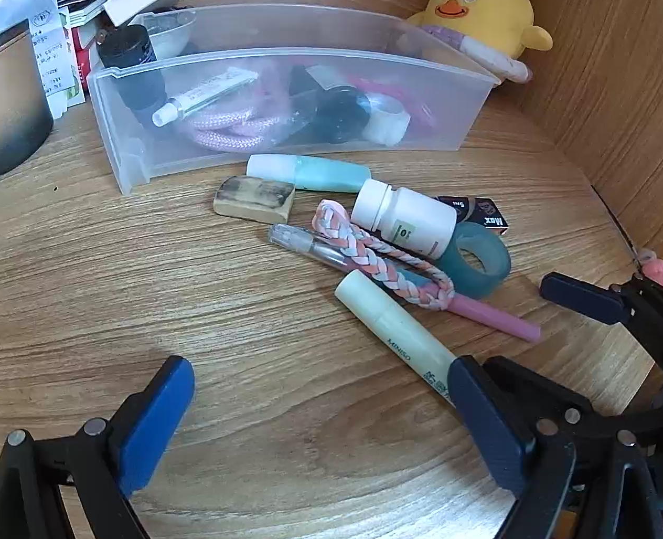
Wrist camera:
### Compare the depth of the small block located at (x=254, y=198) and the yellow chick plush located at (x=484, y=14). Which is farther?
The yellow chick plush is more distant.

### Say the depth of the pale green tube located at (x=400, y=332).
I'd estimate 12.5 centimeters.

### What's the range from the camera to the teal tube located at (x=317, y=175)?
Its depth is about 17.3 centimeters.

